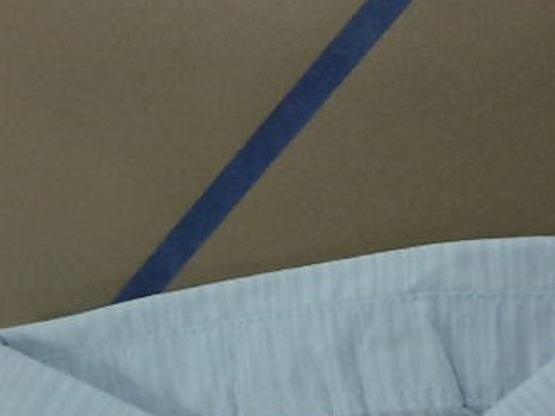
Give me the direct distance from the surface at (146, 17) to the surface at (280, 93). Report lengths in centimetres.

4.8

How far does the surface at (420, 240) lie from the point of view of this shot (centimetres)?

21.1

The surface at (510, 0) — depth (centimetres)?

20.2

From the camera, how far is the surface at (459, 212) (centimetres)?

20.8

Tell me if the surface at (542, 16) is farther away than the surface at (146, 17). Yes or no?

no

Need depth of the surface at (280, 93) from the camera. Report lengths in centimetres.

22.1

